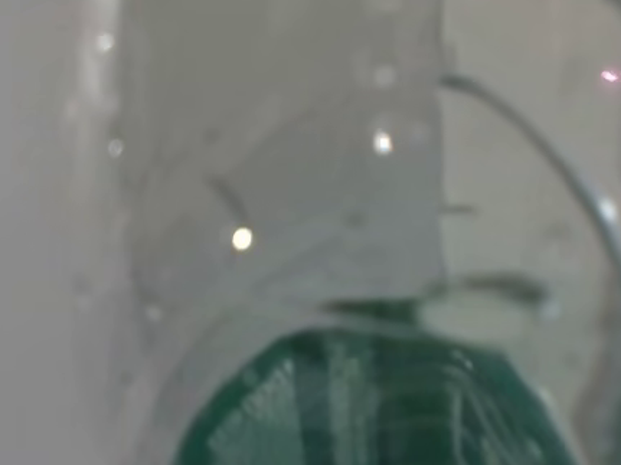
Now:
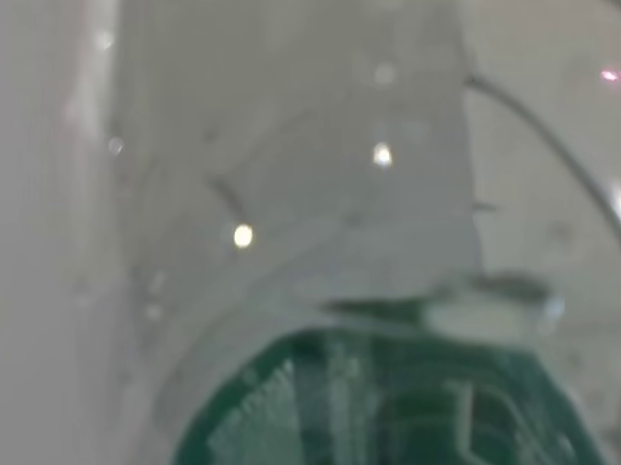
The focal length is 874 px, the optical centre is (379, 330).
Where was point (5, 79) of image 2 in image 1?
[0, 55]
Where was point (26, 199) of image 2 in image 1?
[15, 178]
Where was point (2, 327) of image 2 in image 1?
out of view
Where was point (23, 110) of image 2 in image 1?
[17, 87]
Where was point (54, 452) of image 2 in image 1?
[27, 435]
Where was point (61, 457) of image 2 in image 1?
[34, 440]
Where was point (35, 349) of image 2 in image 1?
[14, 329]
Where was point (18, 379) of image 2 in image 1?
out of view
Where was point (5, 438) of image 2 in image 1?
out of view
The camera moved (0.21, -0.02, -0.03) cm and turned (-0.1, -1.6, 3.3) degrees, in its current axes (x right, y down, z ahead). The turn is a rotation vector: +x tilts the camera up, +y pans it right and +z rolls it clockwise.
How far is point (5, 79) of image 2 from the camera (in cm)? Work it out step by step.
Match in image 1: (0, 55)
Lens distortion: small
With the camera's turn undone = (0, 55) rotated by (0.1, 1.6, -3.3) degrees = (13, 78)
Shift in x = 13 − 5 = 8 px, too small to triangulate
Estimated depth ≈ 20.0 cm
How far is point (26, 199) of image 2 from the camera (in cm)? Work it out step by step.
Match in image 1: (15, 178)
Lens distortion: small
With the camera's turn undone = (15, 178) rotated by (0.1, 1.6, -3.3) degrees = (35, 198)
Shift in x = 35 − 26 = 9 px, too small to triangulate
Estimated depth ≈ 20.5 cm
